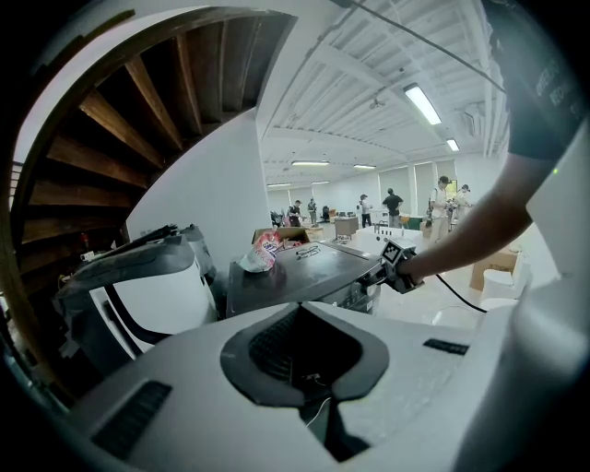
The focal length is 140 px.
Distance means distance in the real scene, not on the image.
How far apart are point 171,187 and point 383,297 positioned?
10.249 feet

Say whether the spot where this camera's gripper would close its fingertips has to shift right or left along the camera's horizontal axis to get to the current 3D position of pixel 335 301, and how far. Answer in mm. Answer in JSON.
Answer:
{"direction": "right", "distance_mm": 115}

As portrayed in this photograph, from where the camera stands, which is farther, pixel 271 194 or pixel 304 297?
pixel 271 194

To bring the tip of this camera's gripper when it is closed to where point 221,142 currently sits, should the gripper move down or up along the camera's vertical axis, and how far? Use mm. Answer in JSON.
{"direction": "up", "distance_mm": 1163}

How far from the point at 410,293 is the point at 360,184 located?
13.837ft

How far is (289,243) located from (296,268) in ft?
2.593

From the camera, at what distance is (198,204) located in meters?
1.369

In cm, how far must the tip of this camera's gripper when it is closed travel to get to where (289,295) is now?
34.5

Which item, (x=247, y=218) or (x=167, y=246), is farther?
(x=247, y=218)

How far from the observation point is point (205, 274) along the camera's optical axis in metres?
1.071

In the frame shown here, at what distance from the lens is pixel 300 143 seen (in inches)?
117.09

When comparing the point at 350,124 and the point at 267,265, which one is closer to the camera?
the point at 267,265

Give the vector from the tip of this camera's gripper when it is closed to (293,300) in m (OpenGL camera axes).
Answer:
(-0.018, -0.144, -0.286)

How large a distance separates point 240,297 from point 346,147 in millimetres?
4258

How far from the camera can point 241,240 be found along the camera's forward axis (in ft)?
5.496

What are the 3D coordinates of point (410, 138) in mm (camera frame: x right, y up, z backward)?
(2928, 2474, -2544)

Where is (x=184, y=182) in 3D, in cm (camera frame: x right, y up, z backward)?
(-124.7, 57.7, -125.1)

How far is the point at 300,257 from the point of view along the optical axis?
0.732 m

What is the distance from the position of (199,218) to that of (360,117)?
10.057ft

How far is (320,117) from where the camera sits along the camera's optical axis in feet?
6.537

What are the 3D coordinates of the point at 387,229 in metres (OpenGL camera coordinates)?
(2.174, 0.133, -2.989)

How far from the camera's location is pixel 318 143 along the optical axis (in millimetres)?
3052

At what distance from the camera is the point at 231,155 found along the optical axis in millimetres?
1470

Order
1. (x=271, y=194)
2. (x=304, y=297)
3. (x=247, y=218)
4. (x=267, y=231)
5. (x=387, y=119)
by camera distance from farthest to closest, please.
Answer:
(x=271, y=194) > (x=387, y=119) > (x=247, y=218) > (x=267, y=231) > (x=304, y=297)

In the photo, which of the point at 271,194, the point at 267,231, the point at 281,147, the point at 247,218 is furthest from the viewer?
the point at 271,194

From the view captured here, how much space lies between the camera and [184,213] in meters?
1.303

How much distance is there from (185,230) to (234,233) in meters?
0.653
